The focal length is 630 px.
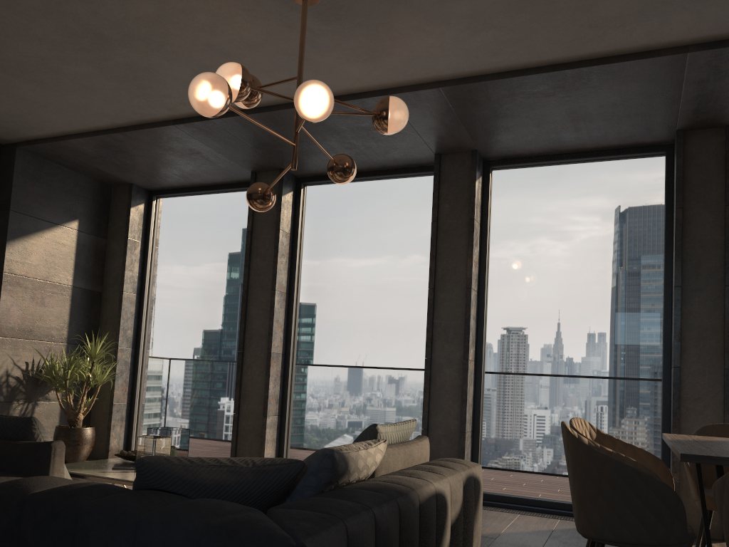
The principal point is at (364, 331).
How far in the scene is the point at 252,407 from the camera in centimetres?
605

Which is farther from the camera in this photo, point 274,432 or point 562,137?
point 274,432

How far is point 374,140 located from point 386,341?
5.89ft

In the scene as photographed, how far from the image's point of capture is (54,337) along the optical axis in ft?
21.0

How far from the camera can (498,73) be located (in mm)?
4167

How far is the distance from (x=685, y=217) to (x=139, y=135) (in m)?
4.54

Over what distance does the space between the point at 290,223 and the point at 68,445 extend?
3020 mm

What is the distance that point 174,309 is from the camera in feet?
22.6

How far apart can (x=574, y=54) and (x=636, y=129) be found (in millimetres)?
1222

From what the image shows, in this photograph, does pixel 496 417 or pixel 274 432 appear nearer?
pixel 496 417

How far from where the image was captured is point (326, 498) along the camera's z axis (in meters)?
1.88

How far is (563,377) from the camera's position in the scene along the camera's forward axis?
205 inches

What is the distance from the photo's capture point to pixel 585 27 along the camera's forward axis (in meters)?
3.61

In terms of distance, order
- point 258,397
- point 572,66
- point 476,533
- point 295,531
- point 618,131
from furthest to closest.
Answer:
point 258,397 > point 618,131 > point 572,66 > point 476,533 > point 295,531

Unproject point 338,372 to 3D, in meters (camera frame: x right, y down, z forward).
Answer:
(-0.25, 0.39, 6.03)

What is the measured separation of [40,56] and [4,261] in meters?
2.30

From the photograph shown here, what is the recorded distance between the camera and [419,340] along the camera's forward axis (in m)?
5.74

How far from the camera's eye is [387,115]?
3.26m

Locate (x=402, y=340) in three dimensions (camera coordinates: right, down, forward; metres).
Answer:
(0.35, 0.08, 5.80)

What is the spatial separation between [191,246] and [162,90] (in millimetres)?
2368

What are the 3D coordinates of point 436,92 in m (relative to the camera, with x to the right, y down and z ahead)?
(0.51, -1.67, 4.40)

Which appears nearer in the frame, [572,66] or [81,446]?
[572,66]

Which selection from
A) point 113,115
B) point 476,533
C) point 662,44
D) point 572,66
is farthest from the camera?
point 113,115
